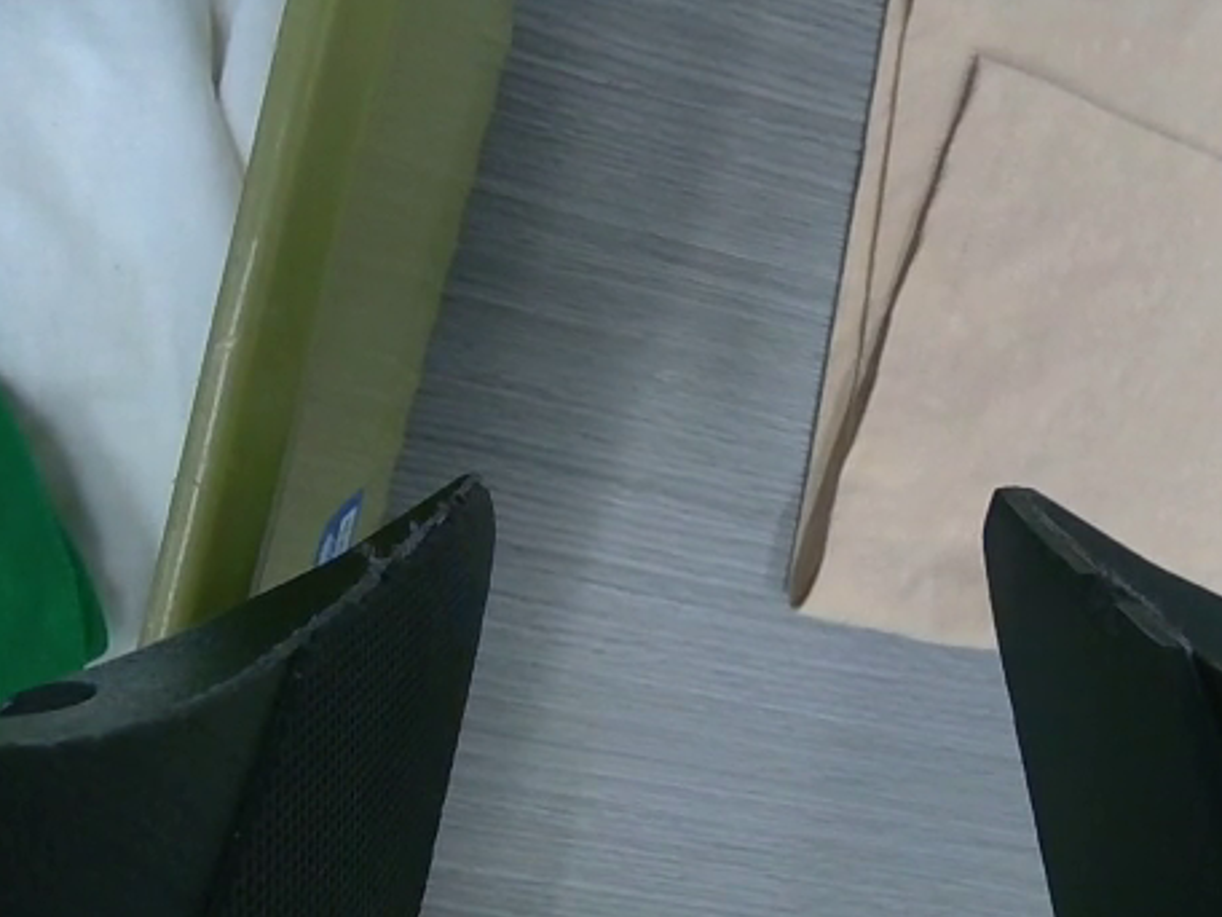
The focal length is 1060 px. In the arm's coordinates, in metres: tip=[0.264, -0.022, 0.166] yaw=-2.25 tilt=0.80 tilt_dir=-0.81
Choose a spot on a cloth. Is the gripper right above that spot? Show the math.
Cloth: pixel (4, 604)
Going straight down, the gripper lands at: (680, 393)
Error right in the image ~ -0.126 m
Error up in the image ~ -0.025 m
Image right, in the arm's axes = (cos(yaw), sin(yaw)) = (cos(-2.25), sin(-2.25)) = (-0.628, -0.778)
Image up, in the arm's axes = (-sin(yaw), cos(yaw)) = (0.778, -0.628)
Move = error right * image right + error up * image up = -0.126 * (-0.628, -0.778) + (-0.025) * (0.778, -0.628) = (0.060, 0.114) m
New position = tip + move = (0.264, -0.022) + (0.060, 0.114) = (0.324, 0.092) m
Length of the move = sqrt(0.060**2 + 0.114**2) = 0.129 m
Lined up (within 0.02 m)? 0.129 >= 0.02, so no
